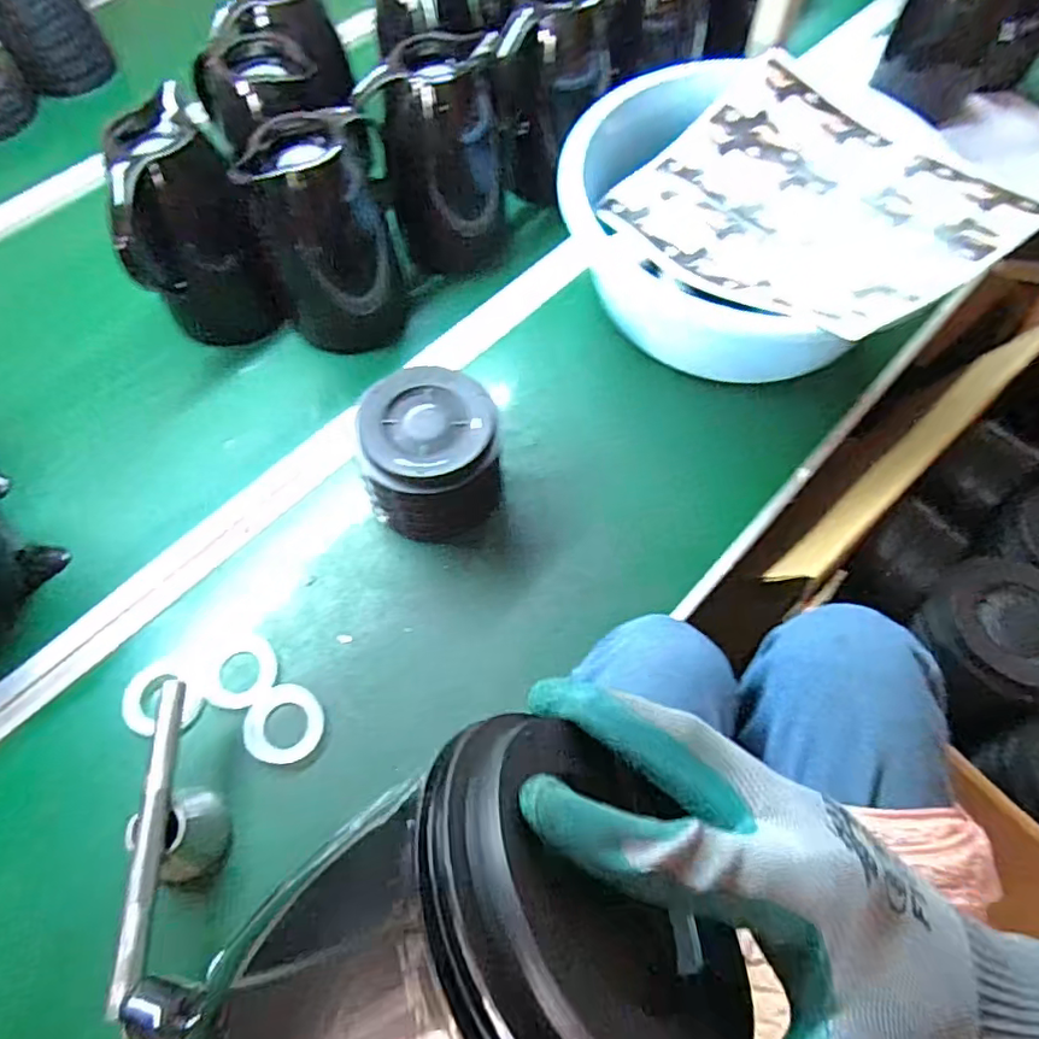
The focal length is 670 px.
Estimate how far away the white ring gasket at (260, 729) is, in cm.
53.3
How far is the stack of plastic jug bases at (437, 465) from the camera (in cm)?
58.7
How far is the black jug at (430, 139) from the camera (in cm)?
70.2
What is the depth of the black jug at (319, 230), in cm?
65.5
